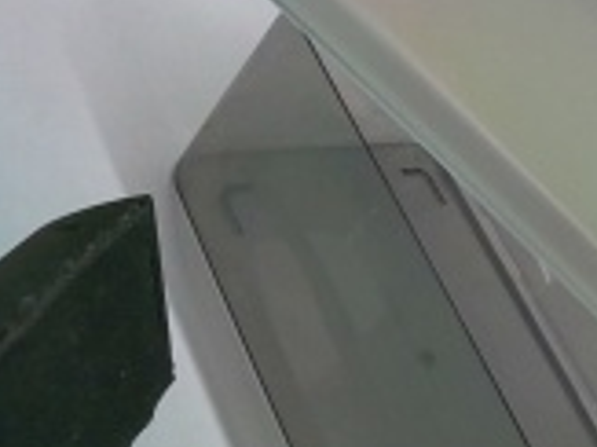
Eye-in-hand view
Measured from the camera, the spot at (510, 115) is 12.5 centimetres away.
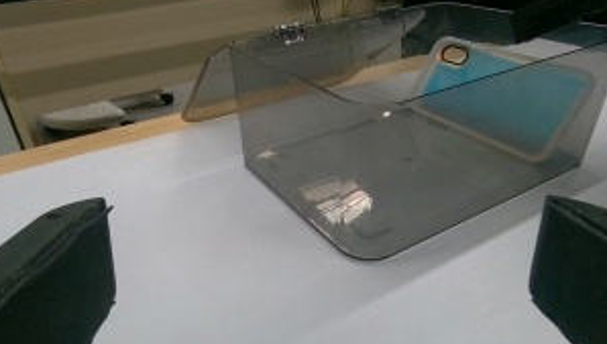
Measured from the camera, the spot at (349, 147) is 22.4 centimetres away.
